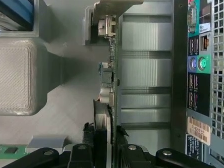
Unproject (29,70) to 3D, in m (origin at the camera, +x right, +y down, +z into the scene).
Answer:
(-0.029, -0.005, 0.068)

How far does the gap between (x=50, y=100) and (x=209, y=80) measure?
6.06 inches

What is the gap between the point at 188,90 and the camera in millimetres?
209

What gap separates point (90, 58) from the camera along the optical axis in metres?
0.210

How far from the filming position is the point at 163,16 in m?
0.219

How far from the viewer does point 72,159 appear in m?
0.092

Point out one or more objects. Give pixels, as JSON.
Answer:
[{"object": "gpu", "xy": [110, 64]}]

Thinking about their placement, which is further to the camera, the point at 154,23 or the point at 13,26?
the point at 154,23

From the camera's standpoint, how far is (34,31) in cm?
16.2

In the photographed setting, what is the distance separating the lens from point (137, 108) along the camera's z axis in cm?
22.6

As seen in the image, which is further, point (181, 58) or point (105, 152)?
point (181, 58)

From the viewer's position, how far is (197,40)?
0.625 feet

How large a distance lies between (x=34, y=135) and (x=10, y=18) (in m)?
0.131

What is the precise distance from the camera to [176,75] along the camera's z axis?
0.691 ft

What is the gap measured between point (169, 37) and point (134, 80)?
6.1cm

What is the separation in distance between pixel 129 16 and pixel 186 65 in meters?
0.078

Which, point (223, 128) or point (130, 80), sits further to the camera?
point (130, 80)

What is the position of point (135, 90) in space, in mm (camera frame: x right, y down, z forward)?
(25, 8, 224)
